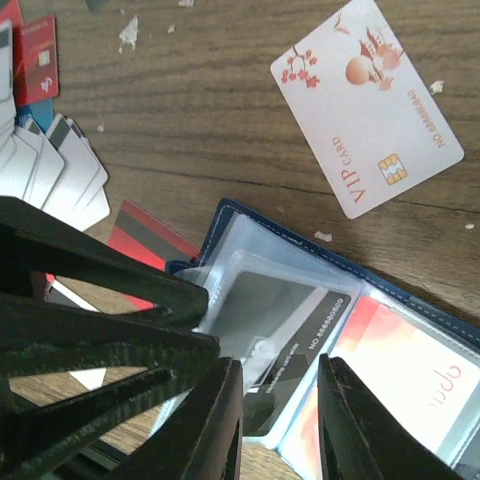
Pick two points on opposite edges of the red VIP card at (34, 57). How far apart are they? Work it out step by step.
True size ≈ 5.3 cm
Opposite edges: (32, 23), (37, 101)
Size in the image = √((37 - 32)² + (101 - 23)²) = 78 px
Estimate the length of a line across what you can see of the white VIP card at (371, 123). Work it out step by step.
True size ≈ 8.5 cm
Opposite edges: (318, 27), (407, 188)
Size in the image = √((407 - 318)² + (188 - 27)²) = 184 px
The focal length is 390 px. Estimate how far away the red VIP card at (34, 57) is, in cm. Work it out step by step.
Depth = focal length · true size / size in the image = 390 · 5.3 / 78 = 26.5 cm
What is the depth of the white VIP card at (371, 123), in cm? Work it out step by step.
Depth = focal length · true size / size in the image = 390 · 8.5 / 184 = 18.0 cm
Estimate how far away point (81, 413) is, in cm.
11.7
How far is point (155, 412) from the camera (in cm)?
23.3
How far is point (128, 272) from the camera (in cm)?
12.9
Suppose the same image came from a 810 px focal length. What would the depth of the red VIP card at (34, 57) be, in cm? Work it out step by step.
Depth = focal length · true size / size in the image = 810 · 5.3 / 78 = 55.0 cm
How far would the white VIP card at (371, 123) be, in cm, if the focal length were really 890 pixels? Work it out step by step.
Depth = focal length · true size / size in the image = 890 · 8.5 / 184 = 41.1 cm
